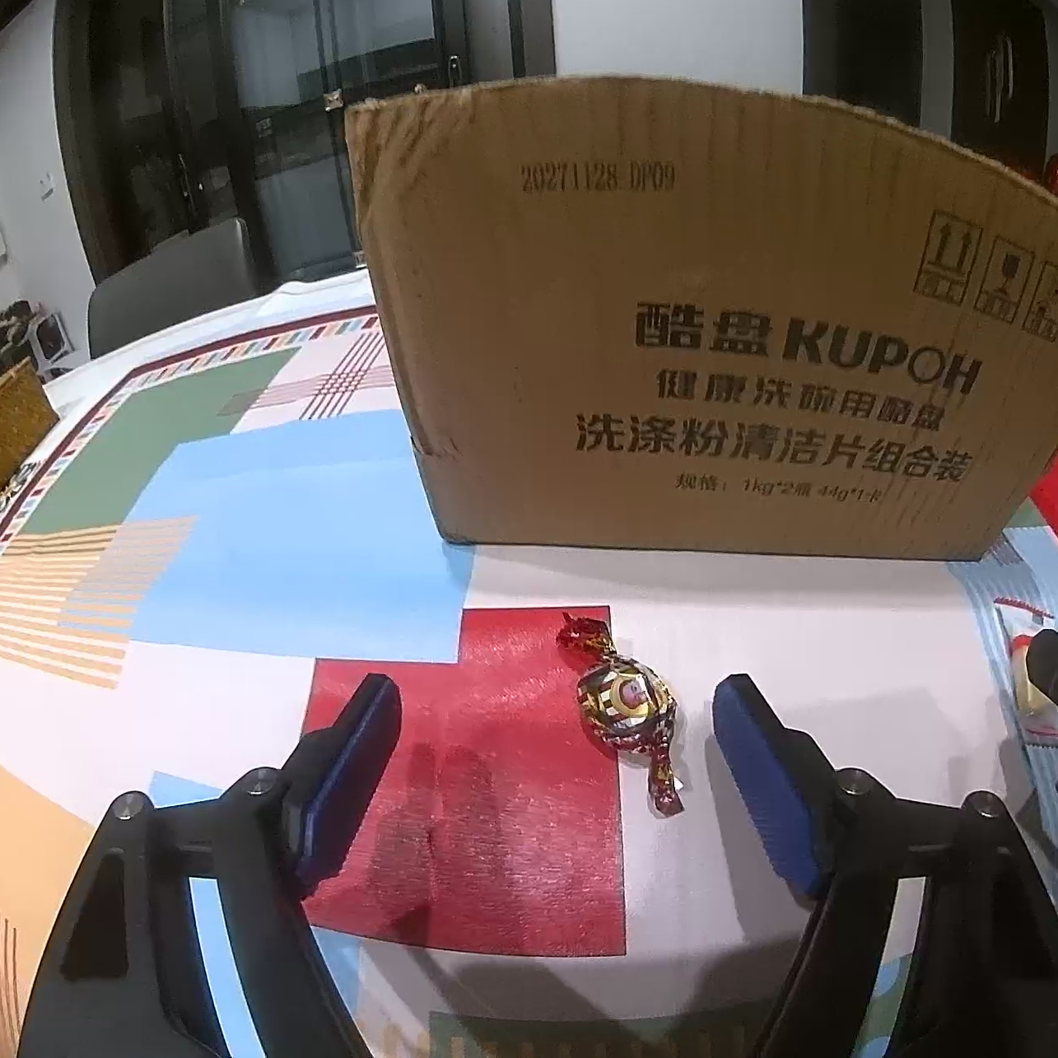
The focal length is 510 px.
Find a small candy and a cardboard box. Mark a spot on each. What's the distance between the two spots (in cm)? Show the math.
Small candy: pixel (628, 706), depth ≈ 12.5 cm
Cardboard box: pixel (669, 312), depth ≈ 10.9 cm
Offset in the image plane ≈ 9.7 cm
Depth offset = 12.5 - 10.9 = 1.6 cm
Distance = √(offset in the image plane² + depth offset²) = √(9.7² + 1.6²) = 9.8 cm
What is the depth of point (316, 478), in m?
0.22
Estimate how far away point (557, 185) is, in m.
0.09
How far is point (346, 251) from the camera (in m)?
1.21
